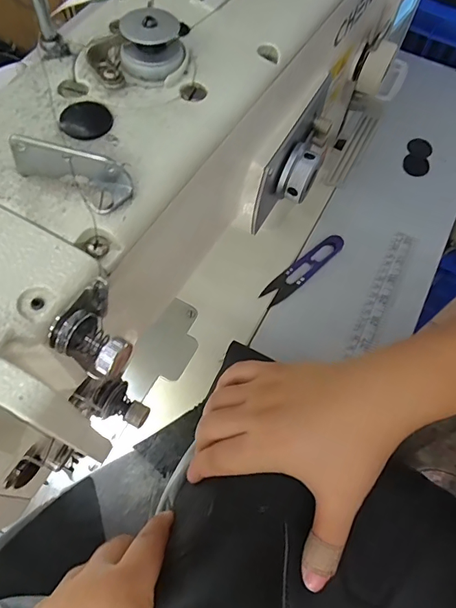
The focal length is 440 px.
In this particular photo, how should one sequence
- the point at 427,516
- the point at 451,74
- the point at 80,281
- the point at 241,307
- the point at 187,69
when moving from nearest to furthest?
1. the point at 80,281
2. the point at 187,69
3. the point at 427,516
4. the point at 241,307
5. the point at 451,74

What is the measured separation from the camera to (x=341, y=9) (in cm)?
26.0

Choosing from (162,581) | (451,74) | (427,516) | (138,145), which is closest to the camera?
(138,145)

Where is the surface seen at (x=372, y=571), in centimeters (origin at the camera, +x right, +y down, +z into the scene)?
(8.7, 16.1, 26.4)

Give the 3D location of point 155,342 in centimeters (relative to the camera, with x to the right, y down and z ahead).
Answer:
(-6.3, 3.3, 37.7)

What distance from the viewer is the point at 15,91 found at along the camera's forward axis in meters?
0.19

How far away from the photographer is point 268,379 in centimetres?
29.1

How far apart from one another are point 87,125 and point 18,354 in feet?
0.33

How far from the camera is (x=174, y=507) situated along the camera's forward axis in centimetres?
31.0

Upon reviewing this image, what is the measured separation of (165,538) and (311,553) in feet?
0.29

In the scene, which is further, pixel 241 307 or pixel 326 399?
pixel 241 307

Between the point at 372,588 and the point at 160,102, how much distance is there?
28.9 cm

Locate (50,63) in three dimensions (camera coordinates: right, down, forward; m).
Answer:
(-0.079, -0.107, 0.196)

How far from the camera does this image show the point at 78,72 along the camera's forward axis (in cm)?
19.4

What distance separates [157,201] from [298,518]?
0.668 ft

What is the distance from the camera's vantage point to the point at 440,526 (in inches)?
10.71

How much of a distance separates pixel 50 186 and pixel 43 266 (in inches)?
1.39

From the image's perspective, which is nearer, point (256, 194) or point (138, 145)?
point (138, 145)

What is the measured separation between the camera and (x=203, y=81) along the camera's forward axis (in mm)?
197

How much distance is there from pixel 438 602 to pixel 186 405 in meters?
0.21

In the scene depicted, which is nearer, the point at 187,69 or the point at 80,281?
the point at 80,281

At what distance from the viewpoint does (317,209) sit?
1.550ft

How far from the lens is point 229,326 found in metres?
0.40
